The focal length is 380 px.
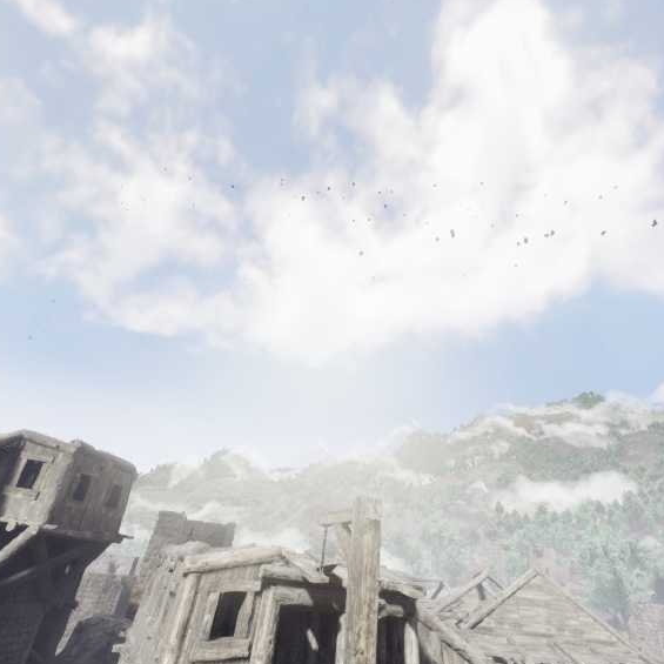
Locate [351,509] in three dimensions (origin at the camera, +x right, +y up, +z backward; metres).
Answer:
(0.30, -2.50, -5.22)

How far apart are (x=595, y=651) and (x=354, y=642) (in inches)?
873

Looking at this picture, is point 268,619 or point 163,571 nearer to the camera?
point 268,619

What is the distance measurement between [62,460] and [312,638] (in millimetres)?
11060

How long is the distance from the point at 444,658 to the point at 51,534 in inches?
579

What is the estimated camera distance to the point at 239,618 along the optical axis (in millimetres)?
9619

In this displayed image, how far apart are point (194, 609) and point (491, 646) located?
16009mm

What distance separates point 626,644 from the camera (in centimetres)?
1816

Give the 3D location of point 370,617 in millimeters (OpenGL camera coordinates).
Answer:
(464, -3323, -4316)

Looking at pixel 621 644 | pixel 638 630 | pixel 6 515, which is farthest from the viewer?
pixel 638 630

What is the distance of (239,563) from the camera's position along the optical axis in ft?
32.6

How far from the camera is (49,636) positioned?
19034 millimetres

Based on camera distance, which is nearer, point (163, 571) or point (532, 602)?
point (163, 571)

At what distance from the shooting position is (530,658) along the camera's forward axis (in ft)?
53.8

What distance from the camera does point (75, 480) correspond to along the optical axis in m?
15.0

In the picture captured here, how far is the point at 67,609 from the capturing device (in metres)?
18.0

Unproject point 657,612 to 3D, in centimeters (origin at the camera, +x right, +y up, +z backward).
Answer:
(3493, -3021, -3858)

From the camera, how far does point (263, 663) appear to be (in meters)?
9.06

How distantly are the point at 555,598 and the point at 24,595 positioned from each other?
2473cm

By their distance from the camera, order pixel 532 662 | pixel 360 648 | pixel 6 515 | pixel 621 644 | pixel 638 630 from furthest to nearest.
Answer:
pixel 638 630
pixel 621 644
pixel 532 662
pixel 6 515
pixel 360 648

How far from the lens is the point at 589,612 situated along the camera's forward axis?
18932 mm

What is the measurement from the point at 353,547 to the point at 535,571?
846 inches

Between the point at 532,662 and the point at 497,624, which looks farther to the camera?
the point at 497,624
